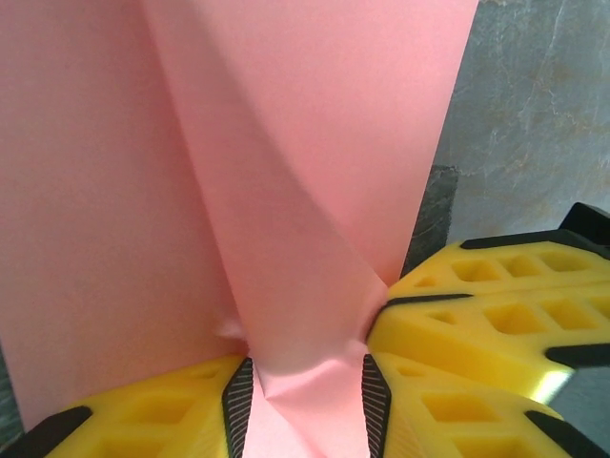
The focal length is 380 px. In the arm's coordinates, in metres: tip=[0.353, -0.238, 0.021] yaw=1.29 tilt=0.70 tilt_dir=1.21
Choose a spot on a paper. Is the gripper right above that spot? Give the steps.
Paper: pixel (286, 191)
Where the gripper would land: (293, 357)
Gap right in the picture: about 0.000 m
Gap up in the picture: about 0.046 m
Picture right, in the arm's axes = (cos(yaw), sin(yaw)) = (cos(1.29), sin(1.29)) = (0.277, 0.961)
Picture up, in the arm's axes = (-sin(yaw), cos(yaw)) = (-0.961, 0.277)
Move = gap right * picture right + gap up * picture up = 0.000 * (0.277, 0.961) + 0.046 * (-0.961, 0.277) = (-0.044, 0.013) m
Target = tip + move = (0.353, -0.238) + (-0.044, 0.013) = (0.309, -0.225) m
Distance to move = sqrt((-0.044)^2 + 0.013^2) = 0.046 m
Lined up (within 0.02 m)? 0.046 >= 0.02, so no
